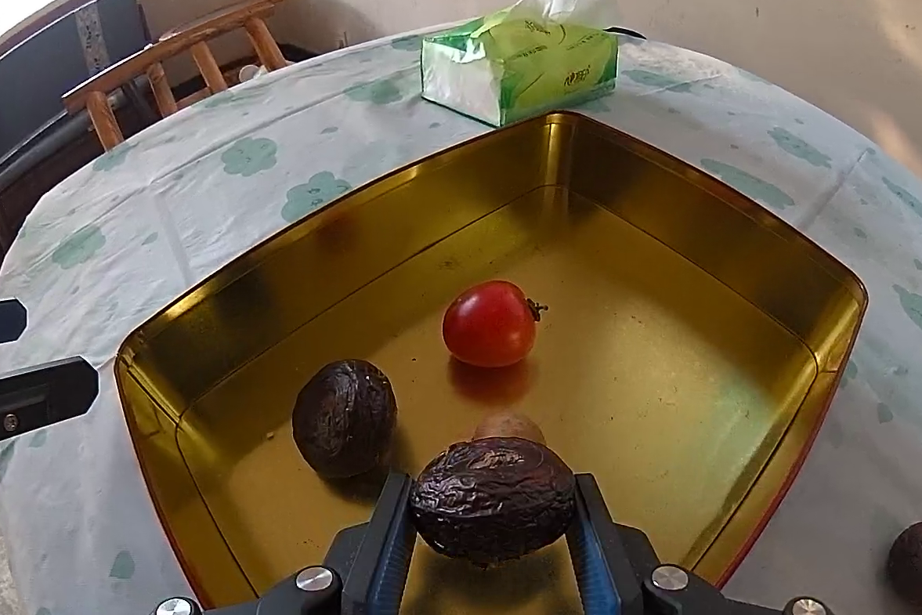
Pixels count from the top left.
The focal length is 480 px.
In the image, the gold tin at 649,222 is, relative to the red tomato at 490,322, on the right.
In terms of distance from the viewer, the wrinkled dark fruit at 493,507 is, compared with the red tomato at 490,322, closer.
Sliding the red tomato at 490,322 over to the wrinkled dark fruit at 493,507 would move it in the image in this vertical direction: down.
If the wrinkled dark fruit at 493,507 were picked up and set down at the gold tin at 649,222, it would have traveled across the image to the right.
depth from camera, the green tissue box at 520,66 vs the wrinkled dark fruit at 493,507: farther
The translation of the gold tin at 649,222 that puts it where the green tissue box at 520,66 is, in camera coordinates, is 2.4 inches to the left, 5.0 inches up and 2.0 inches forward.
